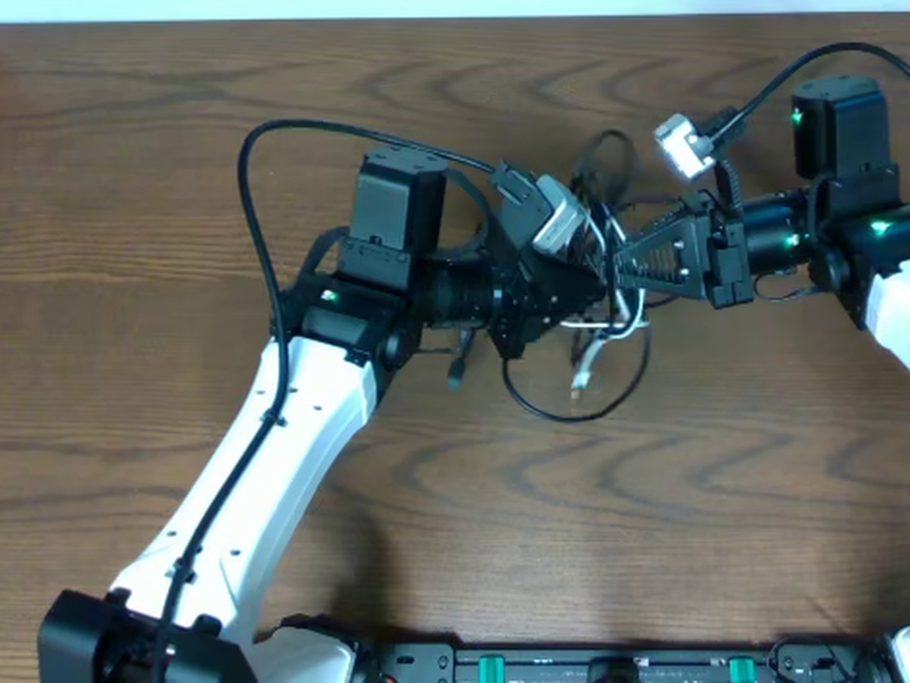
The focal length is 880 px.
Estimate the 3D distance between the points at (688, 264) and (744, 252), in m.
0.052
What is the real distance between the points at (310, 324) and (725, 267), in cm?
29.7
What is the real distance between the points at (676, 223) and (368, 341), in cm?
24.3
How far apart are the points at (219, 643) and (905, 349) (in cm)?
42.0
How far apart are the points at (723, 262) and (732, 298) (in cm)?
3.9
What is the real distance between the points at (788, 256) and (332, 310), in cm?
32.6
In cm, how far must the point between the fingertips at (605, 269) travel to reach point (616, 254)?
1.6
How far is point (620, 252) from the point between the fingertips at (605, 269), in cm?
1.9
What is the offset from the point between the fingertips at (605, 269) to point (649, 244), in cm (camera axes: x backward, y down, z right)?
1.6, -1.7, 3.1
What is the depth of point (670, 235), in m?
0.641
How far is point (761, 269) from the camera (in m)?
0.649
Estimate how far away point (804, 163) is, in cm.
62.8
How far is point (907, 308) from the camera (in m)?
0.532
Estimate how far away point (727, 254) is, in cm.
65.8
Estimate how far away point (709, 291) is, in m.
0.658
